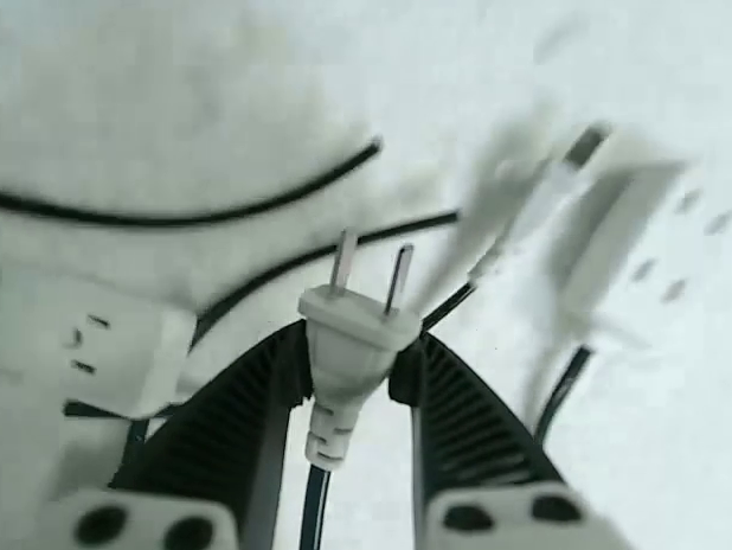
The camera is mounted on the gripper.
Work out how far the white plug at (353, 326) is from the camera's viewpoint.
Around 12.0 centimetres
Report the depth difference of pixel (654, 285) with respect to pixel (121, 516).
Around 8.0 centimetres
What is the distance between the camera and pixel (205, 148)?
Around 15.7 centimetres
What depth would a depth sensor at the camera report for pixel (650, 155)?
Around 17.0 centimetres
